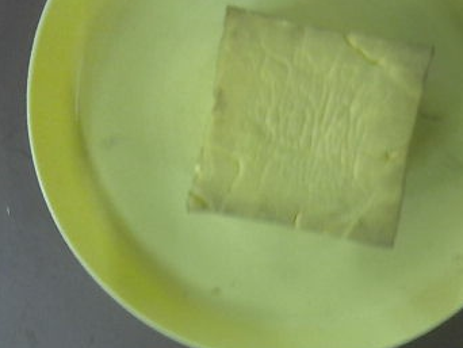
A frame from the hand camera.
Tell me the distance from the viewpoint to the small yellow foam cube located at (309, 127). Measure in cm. 17.5 centimetres
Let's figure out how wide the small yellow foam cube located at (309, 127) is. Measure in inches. 2.2 inches
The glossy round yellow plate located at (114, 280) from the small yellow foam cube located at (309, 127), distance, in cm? 9.9 centimetres
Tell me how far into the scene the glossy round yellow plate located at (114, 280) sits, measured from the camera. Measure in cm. 22.7 centimetres
